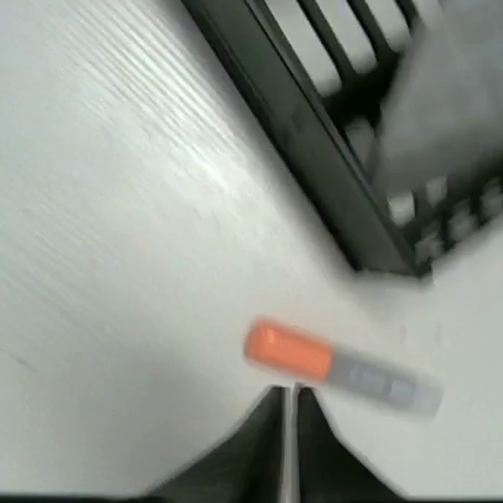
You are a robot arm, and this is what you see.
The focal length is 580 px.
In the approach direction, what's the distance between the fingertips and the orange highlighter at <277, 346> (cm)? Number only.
11.1
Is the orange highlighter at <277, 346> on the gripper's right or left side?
left
